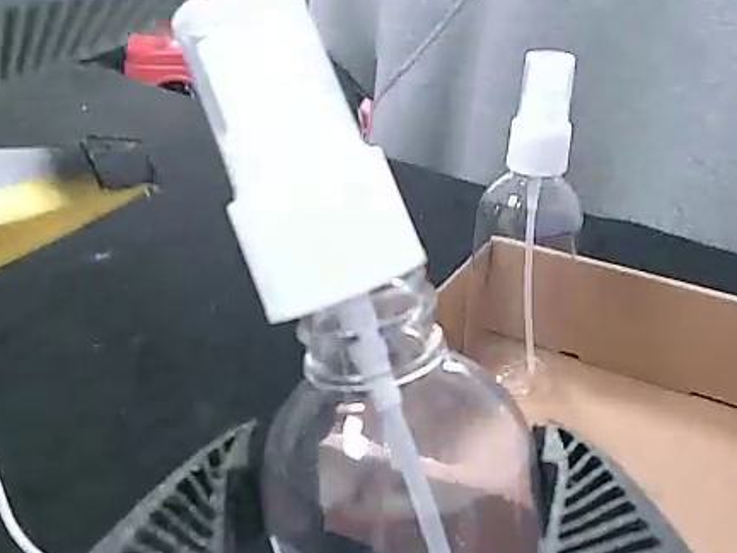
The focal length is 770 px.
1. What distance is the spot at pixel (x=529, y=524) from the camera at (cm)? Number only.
11.6
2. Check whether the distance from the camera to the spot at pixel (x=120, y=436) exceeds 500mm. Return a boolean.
False
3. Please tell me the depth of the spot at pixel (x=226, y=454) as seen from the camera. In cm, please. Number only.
12.3
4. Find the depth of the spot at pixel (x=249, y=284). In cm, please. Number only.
42.0
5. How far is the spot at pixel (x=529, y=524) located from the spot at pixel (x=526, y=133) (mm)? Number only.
213
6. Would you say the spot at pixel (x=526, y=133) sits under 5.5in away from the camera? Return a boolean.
False
